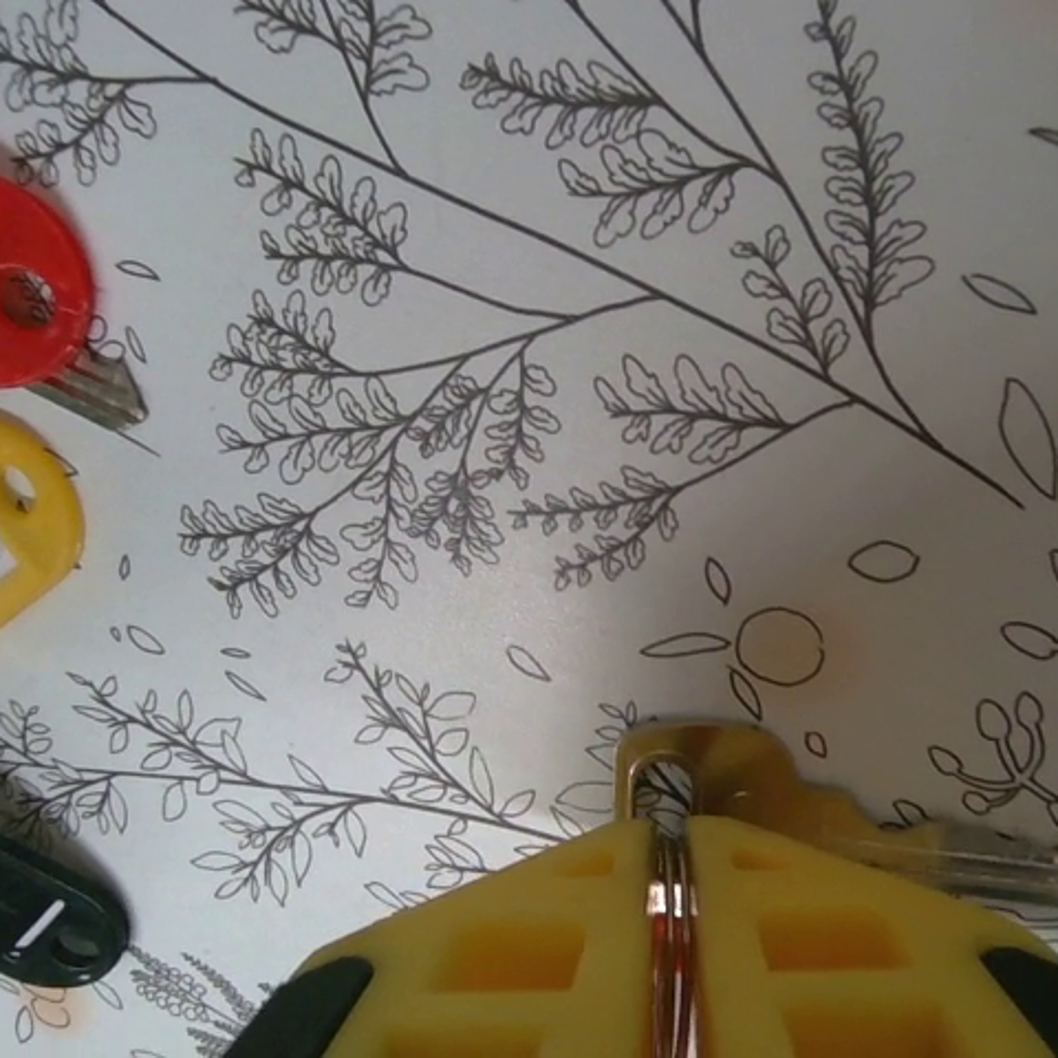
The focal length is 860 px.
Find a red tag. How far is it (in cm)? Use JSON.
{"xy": [20, 274], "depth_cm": 9.2}
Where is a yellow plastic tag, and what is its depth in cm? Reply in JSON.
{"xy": [16, 538], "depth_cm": 10.3}
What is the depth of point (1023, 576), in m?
0.081
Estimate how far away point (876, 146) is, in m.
0.072
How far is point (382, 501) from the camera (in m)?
0.092
